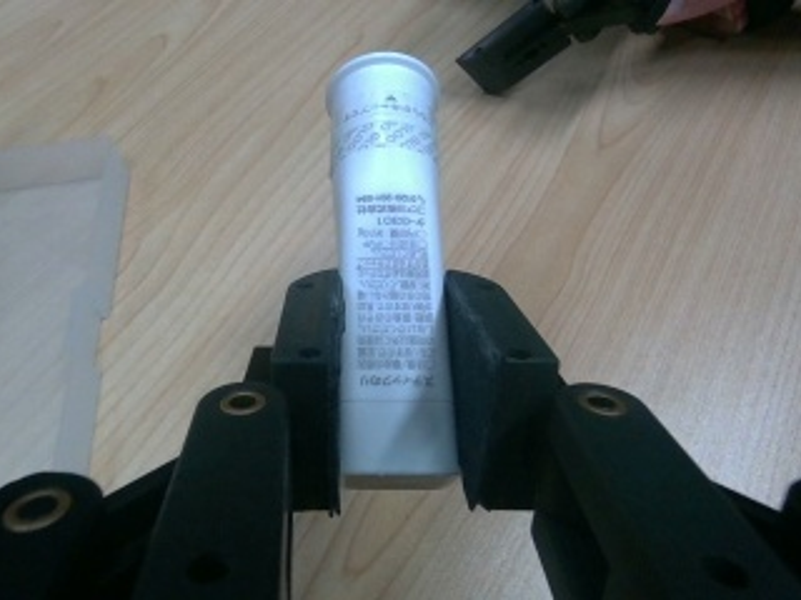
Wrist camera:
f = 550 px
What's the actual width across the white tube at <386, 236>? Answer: 1.9cm
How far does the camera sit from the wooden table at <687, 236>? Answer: 19.3cm
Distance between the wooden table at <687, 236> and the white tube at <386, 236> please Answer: 14.5cm
